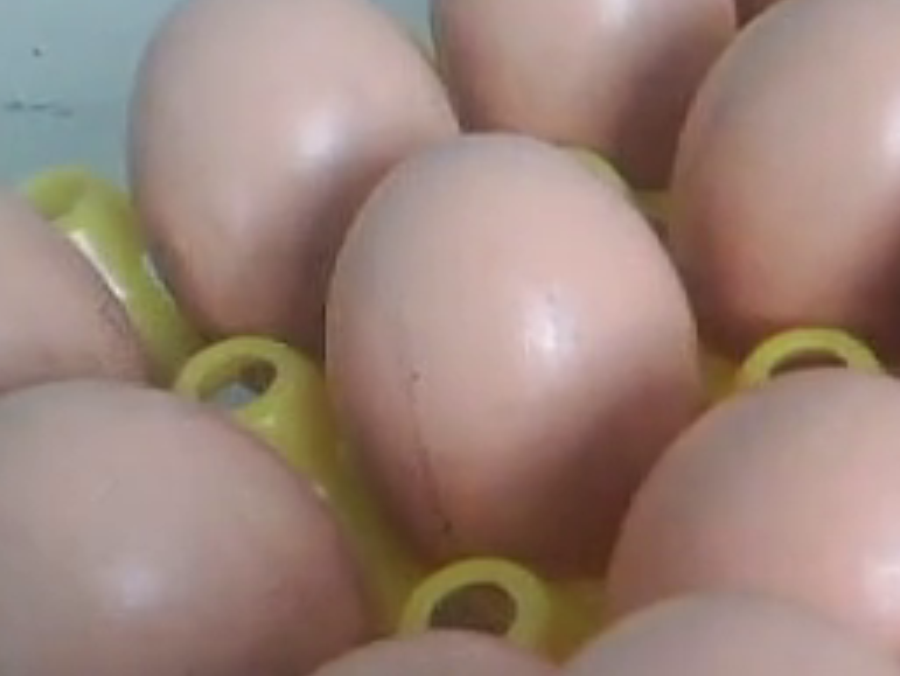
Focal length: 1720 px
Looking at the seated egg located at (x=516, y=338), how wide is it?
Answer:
roughly 4.1 cm
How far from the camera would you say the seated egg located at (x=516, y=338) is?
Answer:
roughly 17.9 cm
